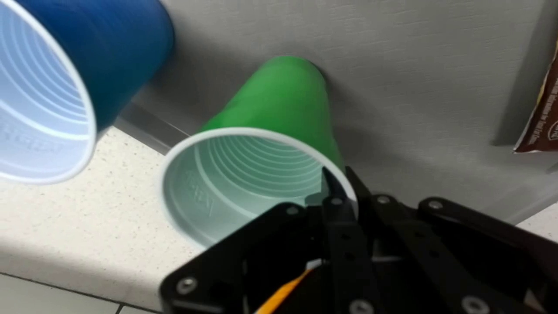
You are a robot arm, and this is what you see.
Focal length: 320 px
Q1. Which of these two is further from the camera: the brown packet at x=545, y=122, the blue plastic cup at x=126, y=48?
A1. the brown packet

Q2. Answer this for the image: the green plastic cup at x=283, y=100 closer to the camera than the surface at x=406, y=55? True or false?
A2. true

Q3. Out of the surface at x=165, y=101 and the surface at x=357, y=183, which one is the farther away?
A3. the surface at x=165, y=101

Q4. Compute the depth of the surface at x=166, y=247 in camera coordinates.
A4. 14.3 inches

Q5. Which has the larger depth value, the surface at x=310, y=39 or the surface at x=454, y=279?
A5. the surface at x=310, y=39

